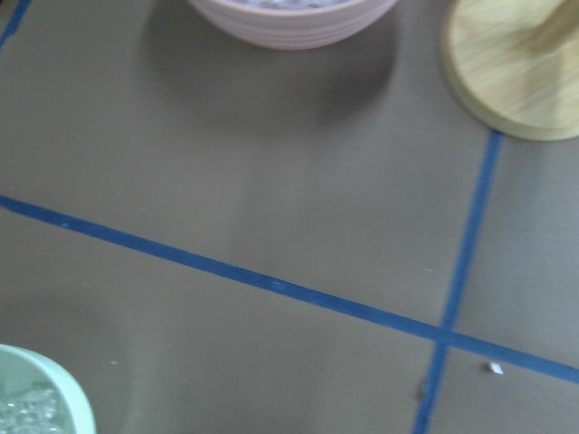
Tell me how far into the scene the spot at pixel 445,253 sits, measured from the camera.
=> approx. 30.0 cm
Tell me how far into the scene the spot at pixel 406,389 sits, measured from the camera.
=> approx. 28.3 cm
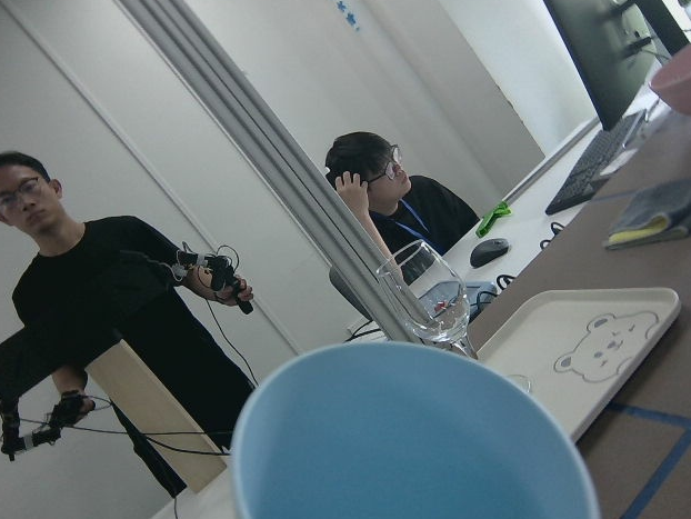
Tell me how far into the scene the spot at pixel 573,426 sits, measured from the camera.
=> approx. 45.9 cm
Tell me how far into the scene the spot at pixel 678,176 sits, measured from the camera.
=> approx. 73.9 cm
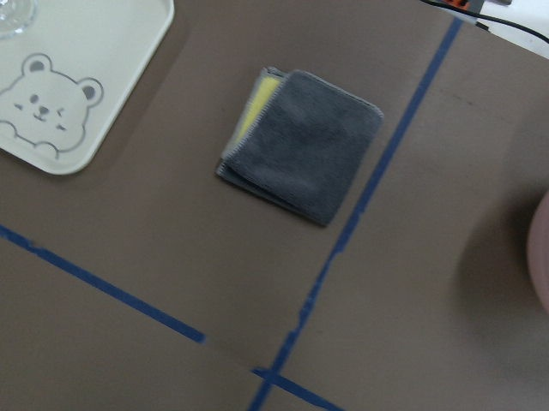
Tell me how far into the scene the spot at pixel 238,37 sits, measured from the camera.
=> approx. 40.8 cm
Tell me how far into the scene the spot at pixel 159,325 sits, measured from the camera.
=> approx. 37.5 cm
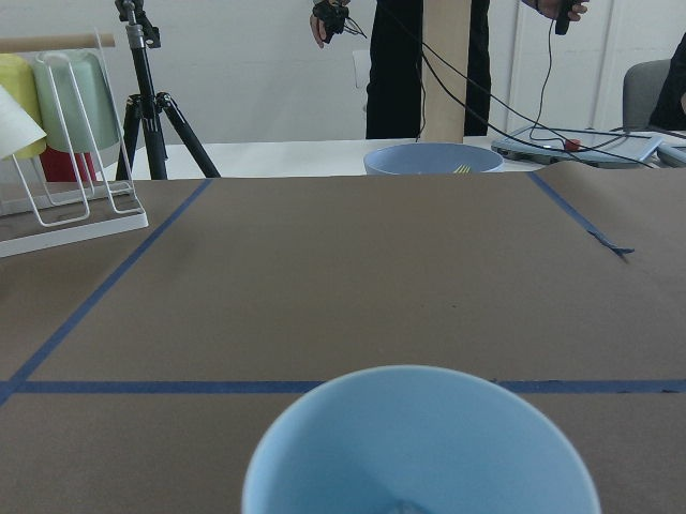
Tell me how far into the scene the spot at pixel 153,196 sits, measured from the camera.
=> approx. 57.6 cm
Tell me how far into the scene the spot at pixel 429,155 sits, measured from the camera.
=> approx. 79.0 cm
